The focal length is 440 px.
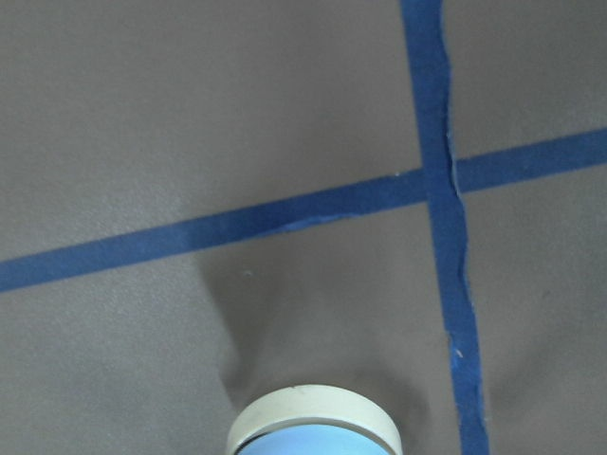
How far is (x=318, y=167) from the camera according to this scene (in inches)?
5.25

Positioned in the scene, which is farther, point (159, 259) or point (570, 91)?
point (159, 259)

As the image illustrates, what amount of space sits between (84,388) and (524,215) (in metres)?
0.17

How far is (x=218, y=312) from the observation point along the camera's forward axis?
153mm

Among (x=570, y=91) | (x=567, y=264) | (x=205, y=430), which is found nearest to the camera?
(x=570, y=91)

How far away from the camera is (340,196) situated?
0.447 feet

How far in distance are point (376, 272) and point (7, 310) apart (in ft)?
0.42

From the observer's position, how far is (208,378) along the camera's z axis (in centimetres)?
16.4

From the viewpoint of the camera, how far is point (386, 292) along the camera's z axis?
14.7cm

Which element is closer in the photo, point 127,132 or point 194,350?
point 127,132

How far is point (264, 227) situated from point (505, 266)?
80mm

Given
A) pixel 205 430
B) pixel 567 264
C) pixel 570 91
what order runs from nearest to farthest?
pixel 570 91, pixel 567 264, pixel 205 430

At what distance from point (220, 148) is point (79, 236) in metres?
0.06

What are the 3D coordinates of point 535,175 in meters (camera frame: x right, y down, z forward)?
(0.070, -0.017, 0.134)

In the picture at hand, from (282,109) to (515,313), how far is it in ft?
0.34

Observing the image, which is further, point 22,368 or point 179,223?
point 22,368

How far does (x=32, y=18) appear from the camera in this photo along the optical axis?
11.9 centimetres

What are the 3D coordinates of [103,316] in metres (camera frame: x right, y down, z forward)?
(-0.071, 0.030, 0.156)

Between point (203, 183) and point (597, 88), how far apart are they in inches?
4.62

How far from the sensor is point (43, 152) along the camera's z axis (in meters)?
0.13

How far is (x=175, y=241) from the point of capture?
0.14 meters

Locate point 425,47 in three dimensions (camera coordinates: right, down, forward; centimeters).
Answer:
(3.3, -5.0, 12.1)

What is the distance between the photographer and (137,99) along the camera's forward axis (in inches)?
5.03
